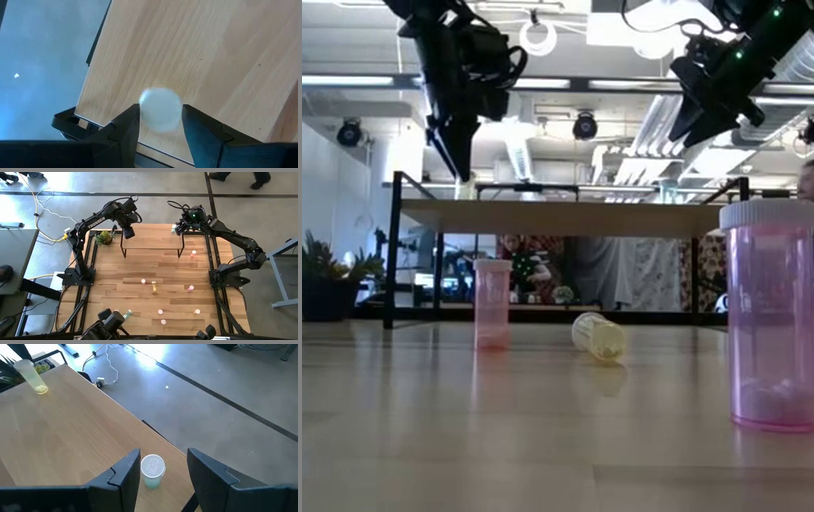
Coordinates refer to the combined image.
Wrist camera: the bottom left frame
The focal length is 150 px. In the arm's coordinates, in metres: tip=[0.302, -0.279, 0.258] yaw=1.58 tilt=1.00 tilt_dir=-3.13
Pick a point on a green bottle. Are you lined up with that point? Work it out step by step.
Green bottle: at (152, 470)
Where the gripper would land, going straight down: (159, 493)
Gap right in the image: about -0.010 m
Gap up in the image: about 0.009 m
Image right, in the arm's axes = (cos(yaw), sin(yaw)) = (cos(1.58), sin(1.58)) = (-0.009, 1.000)
Image up, in the arm's axes = (-sin(yaw), cos(yaw)) = (-1.000, -0.009)
Move = gap right * image right + gap up * image up = -0.010 * (-0.009, 1.000) + 0.009 * (-1.000, -0.009) = (-0.009, -0.010) m
Target = tip + move = (0.302, -0.279) + (-0.009, -0.010) = (0.293, -0.289) m
Length of the move = sqrt((-0.009)^2 + (-0.010)^2) = 0.013 m
Lined up (within 0.02 m)? 0.013 < 0.02, so yes
